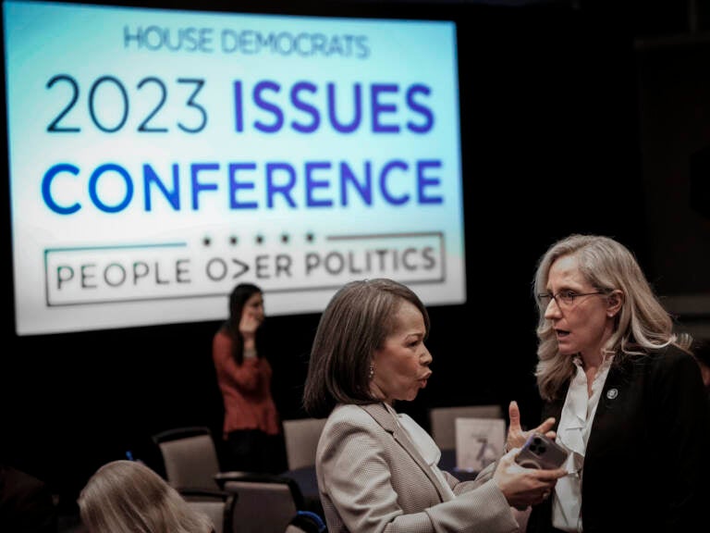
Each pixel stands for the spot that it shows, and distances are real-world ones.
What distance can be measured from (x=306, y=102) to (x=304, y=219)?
821mm

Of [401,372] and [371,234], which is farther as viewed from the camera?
[371,234]

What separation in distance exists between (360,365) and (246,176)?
16.9 feet

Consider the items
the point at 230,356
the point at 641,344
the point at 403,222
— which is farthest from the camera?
the point at 403,222

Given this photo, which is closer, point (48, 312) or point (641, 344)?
point (641, 344)

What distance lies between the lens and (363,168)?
297 inches

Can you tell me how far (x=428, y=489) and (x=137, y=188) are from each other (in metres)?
5.11

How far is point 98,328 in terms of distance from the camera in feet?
22.6

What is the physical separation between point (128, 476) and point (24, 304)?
418cm

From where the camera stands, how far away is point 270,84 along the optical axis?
7.30 metres

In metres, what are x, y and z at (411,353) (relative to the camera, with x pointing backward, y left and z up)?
(-2.24, -0.12, -0.18)

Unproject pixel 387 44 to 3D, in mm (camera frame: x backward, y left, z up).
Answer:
(-7613, -237, 1599)

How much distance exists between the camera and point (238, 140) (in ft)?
23.7

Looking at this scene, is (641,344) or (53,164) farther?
(53,164)

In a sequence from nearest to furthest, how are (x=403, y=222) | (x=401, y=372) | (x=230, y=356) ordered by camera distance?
(x=401, y=372), (x=230, y=356), (x=403, y=222)

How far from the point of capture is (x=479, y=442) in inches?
193

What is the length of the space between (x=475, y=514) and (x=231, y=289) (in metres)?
5.27

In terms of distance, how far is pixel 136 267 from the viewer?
6973 mm

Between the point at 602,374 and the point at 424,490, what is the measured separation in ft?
2.37

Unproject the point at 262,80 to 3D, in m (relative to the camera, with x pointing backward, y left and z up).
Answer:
(-7.28, 0.64, 1.29)

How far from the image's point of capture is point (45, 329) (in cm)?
676

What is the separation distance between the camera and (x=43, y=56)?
22.0 feet

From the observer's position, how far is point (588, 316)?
2.71 meters
